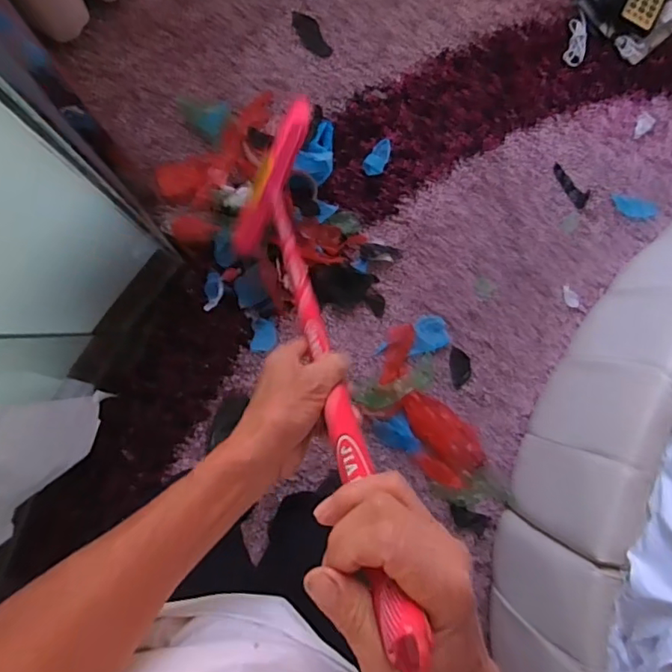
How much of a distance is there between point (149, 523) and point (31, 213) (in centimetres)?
33.8

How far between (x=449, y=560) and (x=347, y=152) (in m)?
1.071

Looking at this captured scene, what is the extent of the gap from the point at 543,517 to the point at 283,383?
0.940 meters

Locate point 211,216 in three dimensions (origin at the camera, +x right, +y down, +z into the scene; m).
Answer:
(-0.271, -0.261, 1.136)

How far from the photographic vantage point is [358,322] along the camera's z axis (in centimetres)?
122.7

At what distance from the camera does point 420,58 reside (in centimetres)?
122.6

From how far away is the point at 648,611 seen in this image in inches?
34.61

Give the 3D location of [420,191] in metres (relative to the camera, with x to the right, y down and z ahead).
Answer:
(0.201, -0.347, 1.243)

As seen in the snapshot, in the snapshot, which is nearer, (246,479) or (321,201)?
(246,479)

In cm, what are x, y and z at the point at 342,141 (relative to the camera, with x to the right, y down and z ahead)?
(1.5, -45.3, 119.8)

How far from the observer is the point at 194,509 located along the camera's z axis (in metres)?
0.354

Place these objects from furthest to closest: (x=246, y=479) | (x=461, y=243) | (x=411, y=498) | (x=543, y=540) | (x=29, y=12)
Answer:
(x=461, y=243), (x=543, y=540), (x=29, y=12), (x=246, y=479), (x=411, y=498)

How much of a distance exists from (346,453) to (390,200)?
0.970 m

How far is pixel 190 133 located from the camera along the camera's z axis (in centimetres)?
115.0

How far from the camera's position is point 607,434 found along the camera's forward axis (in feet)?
3.409

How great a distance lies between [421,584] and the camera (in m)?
0.256

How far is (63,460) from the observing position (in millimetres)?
738

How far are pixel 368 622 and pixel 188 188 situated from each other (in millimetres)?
1017

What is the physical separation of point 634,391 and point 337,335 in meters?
0.603

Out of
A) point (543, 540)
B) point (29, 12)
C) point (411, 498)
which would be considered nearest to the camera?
point (411, 498)

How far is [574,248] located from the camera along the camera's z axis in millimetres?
1309

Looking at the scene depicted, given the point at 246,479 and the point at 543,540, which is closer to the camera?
the point at 246,479
